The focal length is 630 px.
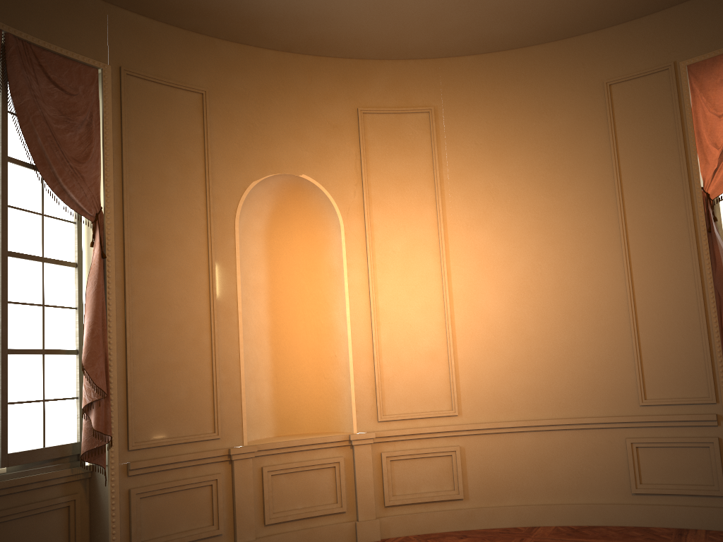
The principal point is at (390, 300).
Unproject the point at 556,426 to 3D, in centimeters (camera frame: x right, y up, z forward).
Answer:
(142, -109, 536)

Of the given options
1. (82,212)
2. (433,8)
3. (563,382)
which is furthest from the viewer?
(563,382)

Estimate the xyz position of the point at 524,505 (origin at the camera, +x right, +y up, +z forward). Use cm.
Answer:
(115, -176, 537)

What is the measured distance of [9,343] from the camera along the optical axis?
392 centimetres

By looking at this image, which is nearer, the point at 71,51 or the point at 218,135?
the point at 71,51

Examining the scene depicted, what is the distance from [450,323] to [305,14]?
282 cm

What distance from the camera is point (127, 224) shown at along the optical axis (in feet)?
14.9

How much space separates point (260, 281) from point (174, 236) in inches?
39.0

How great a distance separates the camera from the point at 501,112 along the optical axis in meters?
5.74

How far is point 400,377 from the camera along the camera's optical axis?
5474 mm

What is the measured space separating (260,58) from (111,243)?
2135 mm

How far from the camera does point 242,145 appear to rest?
207 inches

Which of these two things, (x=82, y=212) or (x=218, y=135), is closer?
(x=82, y=212)

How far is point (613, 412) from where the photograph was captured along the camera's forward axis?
5.26 metres

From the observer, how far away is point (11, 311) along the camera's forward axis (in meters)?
3.95

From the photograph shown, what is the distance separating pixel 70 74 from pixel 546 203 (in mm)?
3889

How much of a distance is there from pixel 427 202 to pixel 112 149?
2.62m

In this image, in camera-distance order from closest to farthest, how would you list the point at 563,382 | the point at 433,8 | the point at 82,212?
the point at 82,212 → the point at 433,8 → the point at 563,382

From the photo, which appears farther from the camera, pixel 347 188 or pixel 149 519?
pixel 347 188

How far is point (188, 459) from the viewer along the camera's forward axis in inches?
181

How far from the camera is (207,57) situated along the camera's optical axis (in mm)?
5185

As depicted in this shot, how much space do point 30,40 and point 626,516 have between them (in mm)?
5646

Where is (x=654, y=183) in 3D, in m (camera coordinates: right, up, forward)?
(2.22, 0.98, 5.24)
